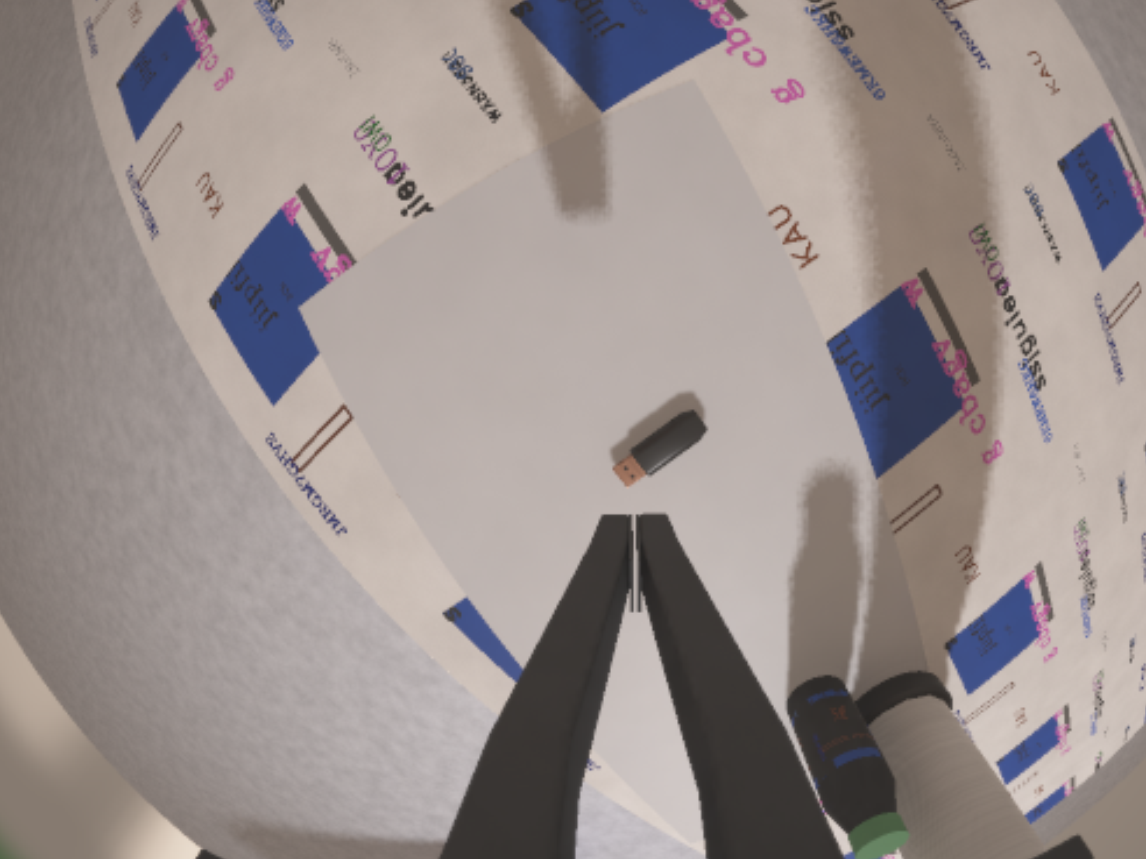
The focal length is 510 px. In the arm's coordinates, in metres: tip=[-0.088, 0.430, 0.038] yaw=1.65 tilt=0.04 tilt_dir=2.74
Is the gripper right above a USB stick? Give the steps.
USB stick: at (660, 448)
Going straight down, the gripper lands at: (630, 457)
Gap right in the picture ≈ 0.013 m
Gap up in the picture ≈ 0.005 m
Picture right, in the arm's axes = (cos(yaw), sin(yaw)) = (cos(1.65), sin(1.65)) = (-0.079, 0.997)
Picture up, in the arm's axes = (-sin(yaw), cos(yaw)) = (-0.997, -0.079)
Move = gap right * picture right + gap up * picture up = 0.013 * (-0.079, 0.997) + 0.005 * (-0.997, -0.079) = (-0.006, 0.013) m
New position = tip + move = (-0.088, 0.430) + (-0.006, 0.013) = (-0.094, 0.443) m
Distance to move = sqrt((-0.006)^2 + 0.013^2) = 0.014 m
Lined up (within 0.02 m)? 0.014 < 0.02, so yes
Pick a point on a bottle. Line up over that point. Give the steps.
Bottle: at (846, 767)
Going straight down, the gripper lands at: (630, 457)
Gap right in the picture ≈ 0.111 m
Gap up in the picture ≈ -0.158 m
Picture right, in the arm's axes = (cos(yaw), sin(yaw)) = (cos(1.65), sin(1.65)) = (-0.079, 0.997)
Picture up, in the arm's axes = (-sin(yaw), cos(yaw)) = (-0.997, -0.079)
Move = gap right * picture right + gap up * picture up = 0.111 * (-0.079, 0.997) + (-0.158) * (-0.997, -0.079) = (0.149, 0.123) m
New position = tip + move = (-0.088, 0.430) + (0.149, 0.123) = (0.061, 0.553) m
Distance to move = sqrt(0.149^2 + 0.123^2) = 0.193 m
Lined up before the move (within 0.02 m)? 0.193 >= 0.02, so no
